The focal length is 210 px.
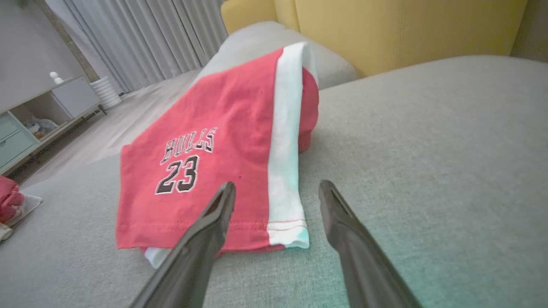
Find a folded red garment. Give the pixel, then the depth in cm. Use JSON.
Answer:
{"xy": [205, 171], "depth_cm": 15.7}

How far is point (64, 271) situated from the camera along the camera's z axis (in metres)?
0.176

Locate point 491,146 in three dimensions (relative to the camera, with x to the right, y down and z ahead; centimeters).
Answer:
(17.0, -2.0, 15.8)

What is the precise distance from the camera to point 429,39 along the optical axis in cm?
41.7

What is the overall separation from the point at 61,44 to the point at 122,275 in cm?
374.6

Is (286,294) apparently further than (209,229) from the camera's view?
Yes

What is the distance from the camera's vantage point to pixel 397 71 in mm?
336

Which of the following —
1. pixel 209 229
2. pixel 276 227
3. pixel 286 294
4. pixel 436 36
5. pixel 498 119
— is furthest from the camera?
pixel 436 36

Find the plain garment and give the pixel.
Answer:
[9, 199]

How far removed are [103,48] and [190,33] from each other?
129.9 cm

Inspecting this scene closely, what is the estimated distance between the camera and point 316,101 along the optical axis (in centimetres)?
17.7

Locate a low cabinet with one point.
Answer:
(34, 116)

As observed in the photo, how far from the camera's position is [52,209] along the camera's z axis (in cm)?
27.2

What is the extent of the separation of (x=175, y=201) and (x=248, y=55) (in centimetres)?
79.6

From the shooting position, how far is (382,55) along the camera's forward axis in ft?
1.580

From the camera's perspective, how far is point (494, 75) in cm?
24.3

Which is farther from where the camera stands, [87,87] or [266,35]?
[87,87]

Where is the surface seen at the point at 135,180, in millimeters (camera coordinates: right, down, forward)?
(-120, 8, 181)

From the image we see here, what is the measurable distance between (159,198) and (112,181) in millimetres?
179

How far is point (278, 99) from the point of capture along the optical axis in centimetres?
16.0
